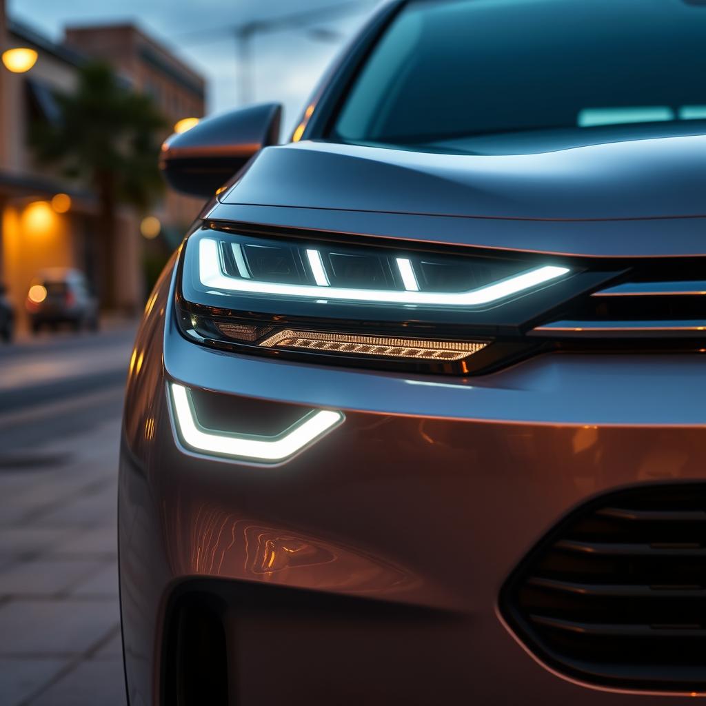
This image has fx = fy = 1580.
| distance from camera to the led daytime running light strip @ column 374, row 297 | 1.89 metres |
| farther-by the mirror housing @ column 217, row 148 vs the black headlight housing @ column 362, row 300 | 0.52 metres |
| the black headlight housing @ column 362, row 300 → the mirror housing @ column 217, row 148 length | 0.62 metres |
| the spot at pixel column 327, row 218 camera distance | 1.93 metres |
| farther item, the spot at pixel column 674, row 411 vs the spot at pixel column 343, row 125 | the spot at pixel column 343, row 125 |
